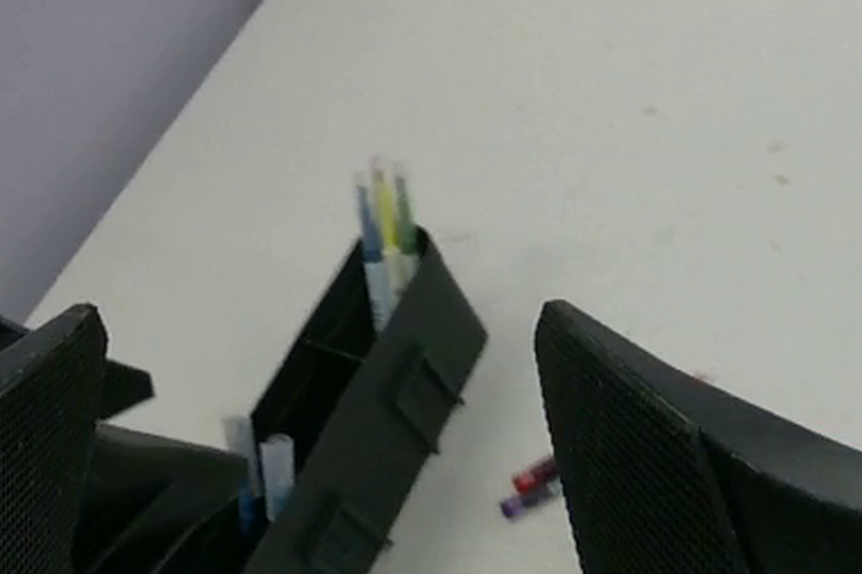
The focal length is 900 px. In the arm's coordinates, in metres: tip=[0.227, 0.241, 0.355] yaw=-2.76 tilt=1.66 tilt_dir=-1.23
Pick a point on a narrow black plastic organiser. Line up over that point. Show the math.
Narrow black plastic organiser: at (364, 402)
Going straight down, the gripper lands: below the picture
Offset right in the picture ≈ -0.113 m
Offset up in the picture ≈ 0.162 m
Picture right, in the arm's axes = (cos(yaw), sin(yaw)) = (cos(-2.76), sin(-2.76)) = (-0.928, -0.372)
Picture up, in the arm's axes = (-sin(yaw), cos(yaw)) = (0.372, -0.928)
Move = offset right × picture right + offset up × picture up = -0.113 × (-0.928, -0.372) + 0.162 × (0.372, -0.928) = (0.165, -0.108) m
New position = tip + move = (0.227, 0.241) + (0.165, -0.108) = (0.392, 0.133) m
Length of the move = √(0.165² + (-0.108)²) = 0.197 m
Already lined up (within 0.02 m)? 0.197 ≥ 0.02, so no
